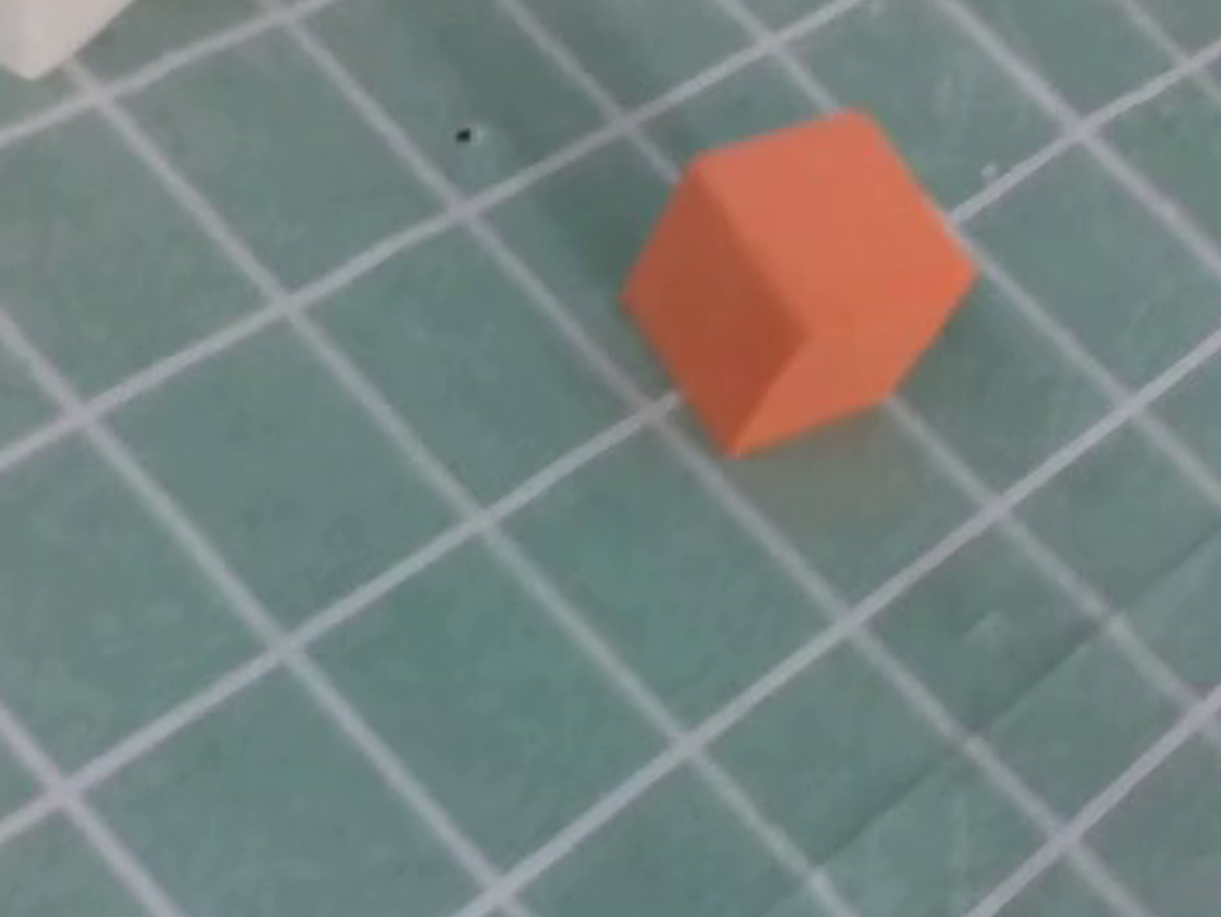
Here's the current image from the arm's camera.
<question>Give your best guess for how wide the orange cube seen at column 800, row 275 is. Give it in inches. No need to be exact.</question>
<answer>2 in</answer>
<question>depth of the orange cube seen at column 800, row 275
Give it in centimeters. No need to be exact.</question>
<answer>32 cm</answer>
